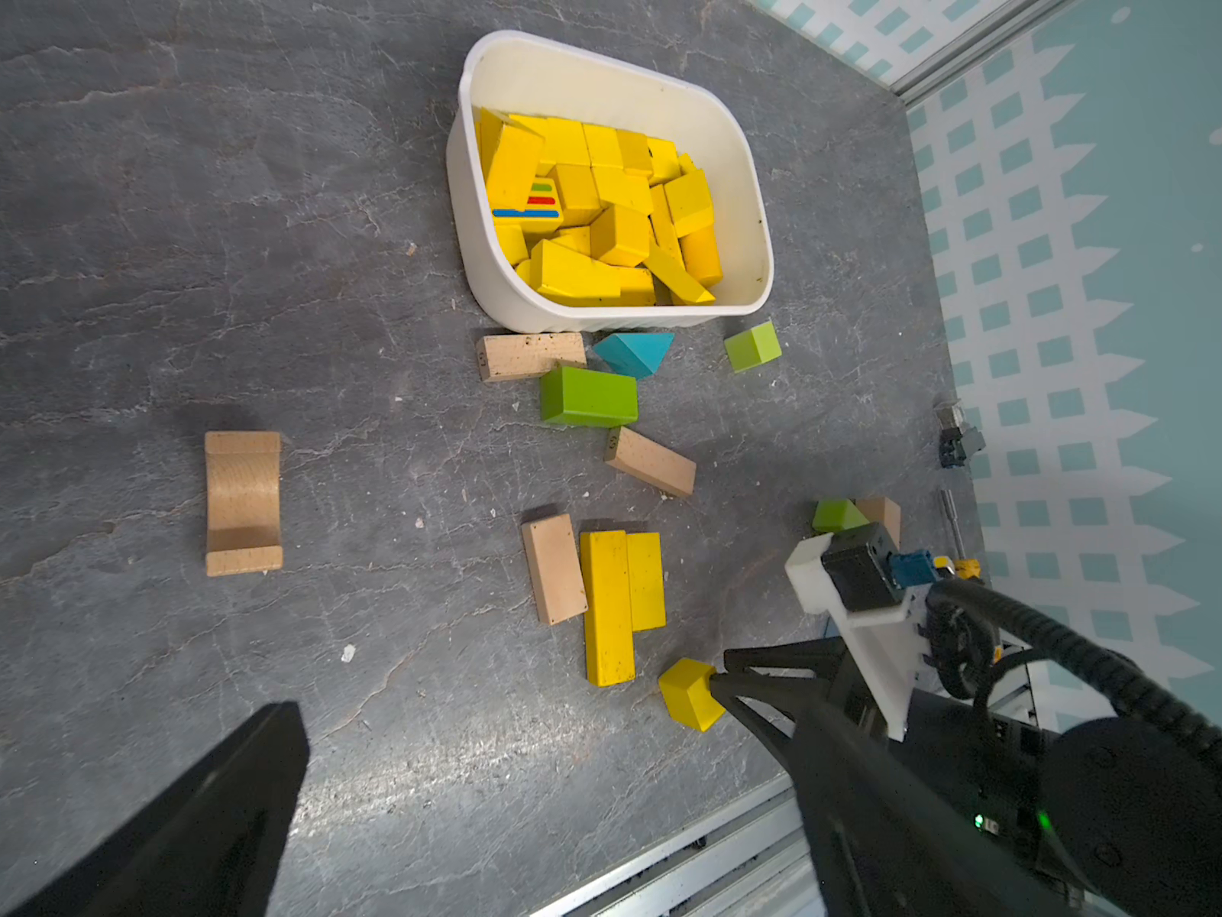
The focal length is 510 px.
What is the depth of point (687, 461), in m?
0.384
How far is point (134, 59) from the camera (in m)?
0.256
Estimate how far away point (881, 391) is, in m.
0.570
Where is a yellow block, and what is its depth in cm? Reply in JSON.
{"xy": [600, 545], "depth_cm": 33.4}
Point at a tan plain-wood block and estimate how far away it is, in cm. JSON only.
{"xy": [636, 453], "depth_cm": 36.0}
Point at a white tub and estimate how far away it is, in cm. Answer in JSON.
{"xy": [529, 74], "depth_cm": 32.2}
